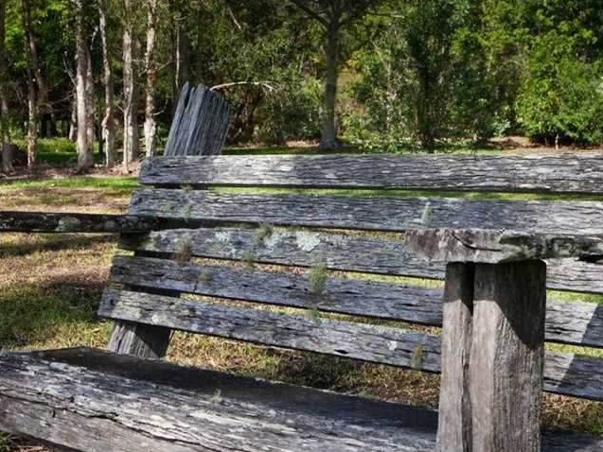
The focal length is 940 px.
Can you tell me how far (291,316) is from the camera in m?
3.13

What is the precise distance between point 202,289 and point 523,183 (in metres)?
1.28

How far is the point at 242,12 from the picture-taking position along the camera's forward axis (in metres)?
29.3

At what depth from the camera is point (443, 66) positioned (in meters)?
20.6

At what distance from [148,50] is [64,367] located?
20.1m

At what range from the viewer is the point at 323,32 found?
32.8 meters

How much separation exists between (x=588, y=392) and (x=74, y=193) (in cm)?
1424

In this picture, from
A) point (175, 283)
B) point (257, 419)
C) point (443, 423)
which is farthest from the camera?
point (175, 283)

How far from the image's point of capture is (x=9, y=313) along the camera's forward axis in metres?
6.34

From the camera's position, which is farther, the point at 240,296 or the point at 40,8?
the point at 40,8

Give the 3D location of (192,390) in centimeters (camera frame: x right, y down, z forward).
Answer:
(-34, 51, 288)

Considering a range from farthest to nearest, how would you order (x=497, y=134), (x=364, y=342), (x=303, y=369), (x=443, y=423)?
1. (x=497, y=134)
2. (x=303, y=369)
3. (x=364, y=342)
4. (x=443, y=423)

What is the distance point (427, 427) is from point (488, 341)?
620mm

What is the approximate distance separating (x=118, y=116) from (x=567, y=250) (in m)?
38.4

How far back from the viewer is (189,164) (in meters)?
3.67

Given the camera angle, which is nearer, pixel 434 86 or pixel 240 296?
pixel 240 296

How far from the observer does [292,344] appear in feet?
10.1

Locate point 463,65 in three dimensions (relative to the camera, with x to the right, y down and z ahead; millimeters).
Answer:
(3634, -3601, 21044)

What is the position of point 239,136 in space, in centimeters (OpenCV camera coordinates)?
(-251, -365, 3822)

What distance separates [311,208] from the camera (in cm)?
324

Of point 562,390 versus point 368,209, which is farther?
point 368,209

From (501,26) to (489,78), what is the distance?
10973 mm

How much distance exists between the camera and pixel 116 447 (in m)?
2.65
